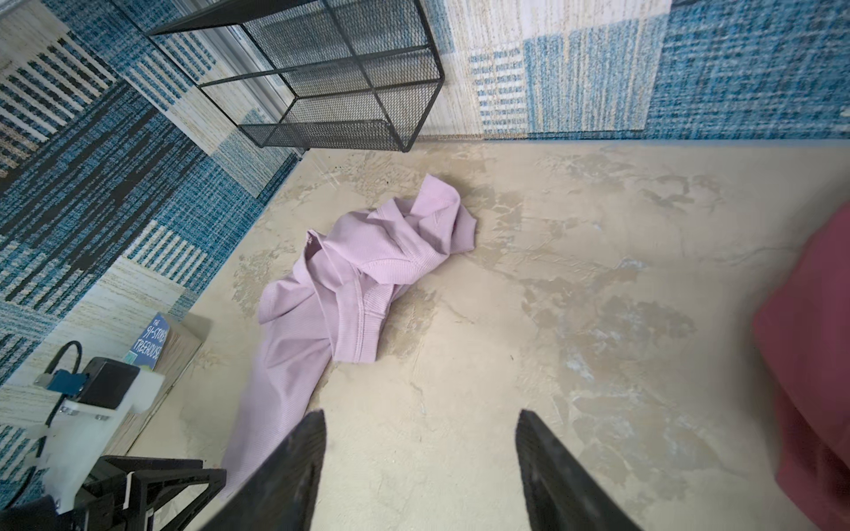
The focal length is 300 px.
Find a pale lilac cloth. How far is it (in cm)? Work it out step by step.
Pixel: (323, 308)
Edge pixels: (237, 412), (442, 181)
Size in the image = √((442 − 237)² + (412 − 181)²) = 309 px
Physical size ≈ 36.5 cm
Distance from the camera = focal length × physical size ÷ size in the image = 300 × 36.5 ÷ 309 = 35.4 cm
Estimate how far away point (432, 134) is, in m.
0.495
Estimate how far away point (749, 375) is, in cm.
20.4
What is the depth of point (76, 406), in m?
0.215
